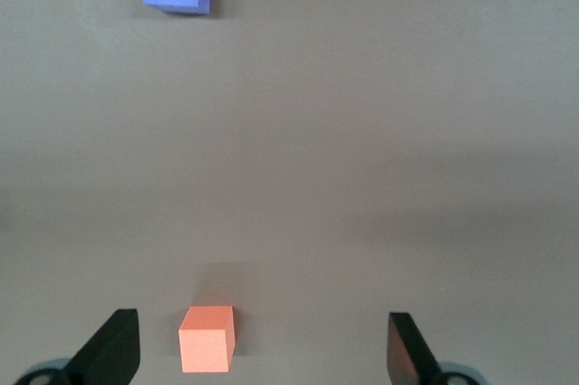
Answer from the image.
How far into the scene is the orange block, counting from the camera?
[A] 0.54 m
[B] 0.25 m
A
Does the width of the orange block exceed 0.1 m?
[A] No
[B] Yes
A
